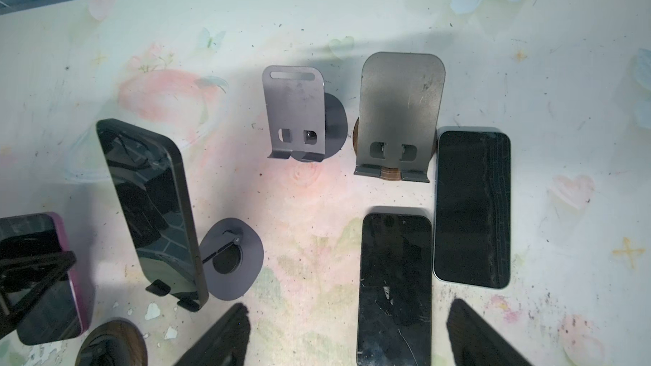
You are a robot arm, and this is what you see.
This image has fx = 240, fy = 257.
> Which side of centre, right or left, is the only one the black phone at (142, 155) is present in?
[A] left [B] right
[A]
> Which edge of the black phone, left or right as the camera sees it, should a person grab to hold it at the end nearest the gripper?
[A] right [B] left
[A]
